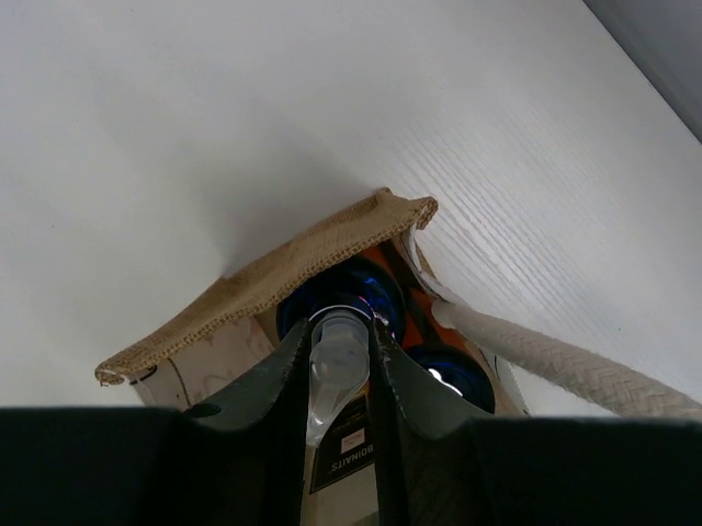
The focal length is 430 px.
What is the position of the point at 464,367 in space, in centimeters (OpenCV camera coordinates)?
(4.7, 4.2, 17.9)

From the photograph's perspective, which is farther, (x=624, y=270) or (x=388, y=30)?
(x=624, y=270)

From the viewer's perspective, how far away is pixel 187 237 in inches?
12.08

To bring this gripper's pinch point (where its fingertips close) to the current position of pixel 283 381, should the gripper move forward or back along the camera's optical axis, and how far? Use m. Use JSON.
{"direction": "back", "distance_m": 0.059}

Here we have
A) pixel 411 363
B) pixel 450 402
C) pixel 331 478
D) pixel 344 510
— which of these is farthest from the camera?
pixel 331 478

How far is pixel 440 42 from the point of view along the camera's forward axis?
284 millimetres

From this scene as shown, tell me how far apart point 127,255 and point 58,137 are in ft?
0.30

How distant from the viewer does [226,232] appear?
0.31 meters

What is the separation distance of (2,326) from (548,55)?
43.8cm

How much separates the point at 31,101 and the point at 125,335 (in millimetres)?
175

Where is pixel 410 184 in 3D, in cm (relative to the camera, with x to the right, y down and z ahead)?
(4.2, -5.7, 30.0)

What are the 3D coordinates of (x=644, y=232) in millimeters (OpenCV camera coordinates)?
(211, -24, 306)

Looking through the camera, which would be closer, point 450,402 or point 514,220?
point 450,402

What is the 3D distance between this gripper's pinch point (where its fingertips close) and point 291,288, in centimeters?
2.8

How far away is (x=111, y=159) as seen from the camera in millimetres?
298

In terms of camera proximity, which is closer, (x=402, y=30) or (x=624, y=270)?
(x=402, y=30)

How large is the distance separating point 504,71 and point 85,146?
0.29m

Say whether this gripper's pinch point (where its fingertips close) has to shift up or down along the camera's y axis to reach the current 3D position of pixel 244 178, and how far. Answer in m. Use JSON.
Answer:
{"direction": "up", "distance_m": 0.082}

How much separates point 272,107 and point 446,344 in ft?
0.66

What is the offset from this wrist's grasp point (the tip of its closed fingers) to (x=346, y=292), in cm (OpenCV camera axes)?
(0.2, -1.0, 1.7)

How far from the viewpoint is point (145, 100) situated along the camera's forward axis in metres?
0.29

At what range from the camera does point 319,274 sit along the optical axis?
0.559ft

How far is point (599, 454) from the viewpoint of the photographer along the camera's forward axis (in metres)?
0.03

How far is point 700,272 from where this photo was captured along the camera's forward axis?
0.31m

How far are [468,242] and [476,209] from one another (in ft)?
0.08

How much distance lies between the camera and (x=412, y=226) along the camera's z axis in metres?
0.15

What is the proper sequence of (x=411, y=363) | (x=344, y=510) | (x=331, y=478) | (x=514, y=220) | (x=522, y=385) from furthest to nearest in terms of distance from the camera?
(x=522, y=385), (x=514, y=220), (x=331, y=478), (x=344, y=510), (x=411, y=363)
